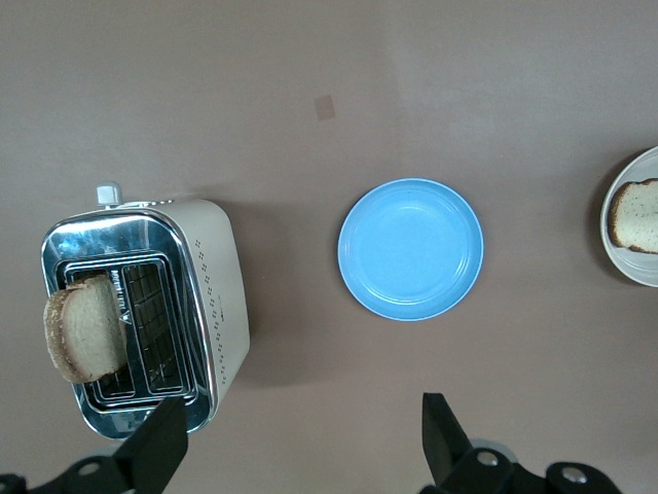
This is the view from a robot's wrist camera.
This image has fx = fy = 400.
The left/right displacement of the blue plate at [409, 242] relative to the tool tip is 11.8 cm right.
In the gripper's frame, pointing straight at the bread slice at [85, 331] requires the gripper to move down.
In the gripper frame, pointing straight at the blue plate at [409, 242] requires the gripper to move up.
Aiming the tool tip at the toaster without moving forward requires 15.0 cm left and 3.9 cm up.
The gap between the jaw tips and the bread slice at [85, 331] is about 31.3 cm.
